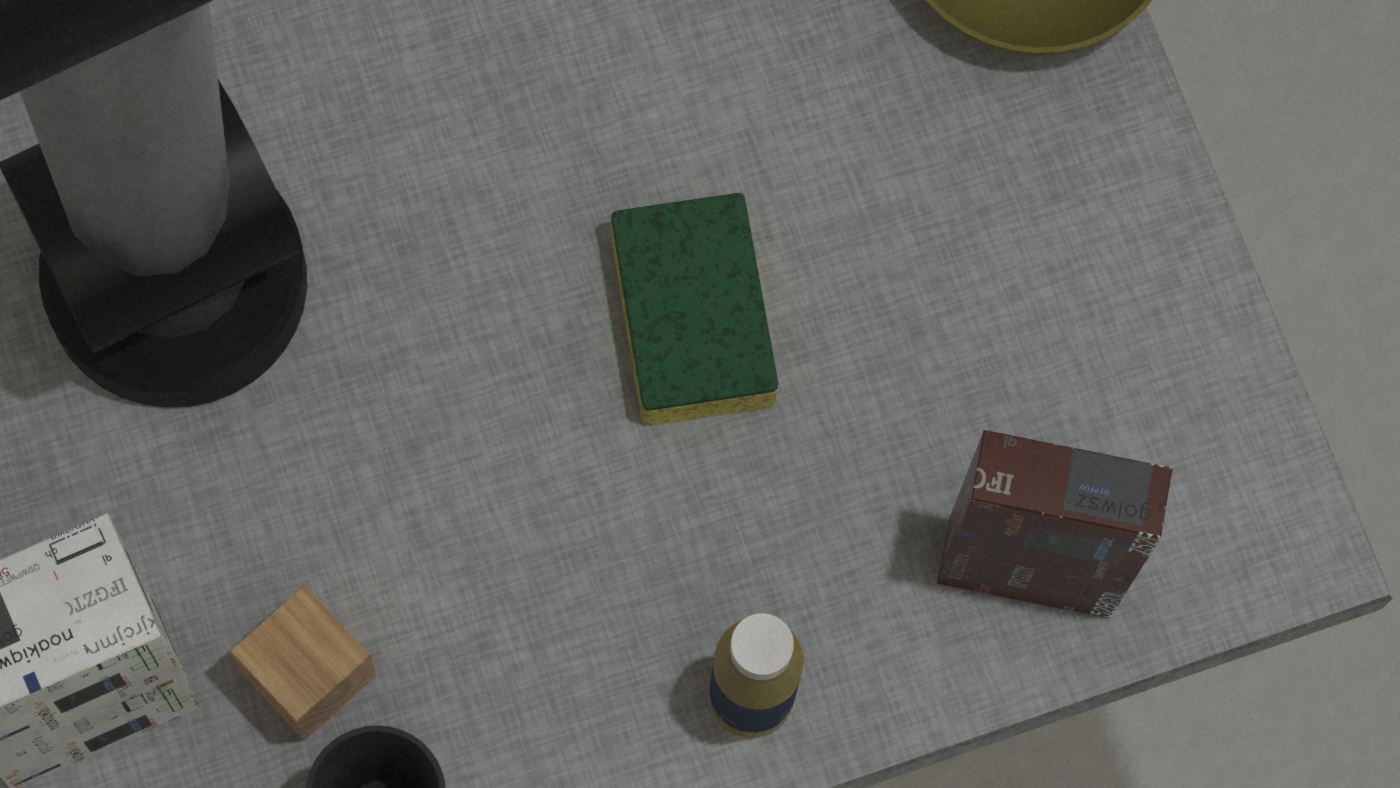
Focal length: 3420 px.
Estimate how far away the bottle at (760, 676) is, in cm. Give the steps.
True size: about 4.3 cm
Edge pixels: (712, 667), (798, 683)
Size in the image = sqrt((798 - 712)^2 + (683 - 667)^2) = 87 px
Depth = focal length * true size / size in the image = 3420 * 4.3 / 87 = 169.0 cm
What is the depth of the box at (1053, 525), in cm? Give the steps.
True size: about 10.2 cm
Edge pixels: (954, 505), (1155, 546)
Size in the image = sqrt((1155 - 954)^2 + (546 - 505)^2) = 205 px
Depth = focal length * true size / size in the image = 3420 * 10.2 / 205 = 170.2 cm
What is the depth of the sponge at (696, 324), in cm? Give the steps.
True size: about 11.4 cm
Edge pixels: (676, 202), (712, 415)
Size in the image = sqrt((712 - 676)^2 + (415 - 202)^2) = 216 px
Depth = focal length * true size / size in the image = 3420 * 11.4 / 216 = 180.5 cm
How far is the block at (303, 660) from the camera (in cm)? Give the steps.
True size: about 6.1 cm
Edge pixels: (266, 619), (343, 705)
Size in the image = sqrt((343 - 266)^2 + (705 - 619)^2) = 115 px
Depth = focal length * true size / size in the image = 3420 * 6.1 / 115 = 181.4 cm
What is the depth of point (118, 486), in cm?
177.8
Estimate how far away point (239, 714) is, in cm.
174.6
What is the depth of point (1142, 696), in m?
2.619
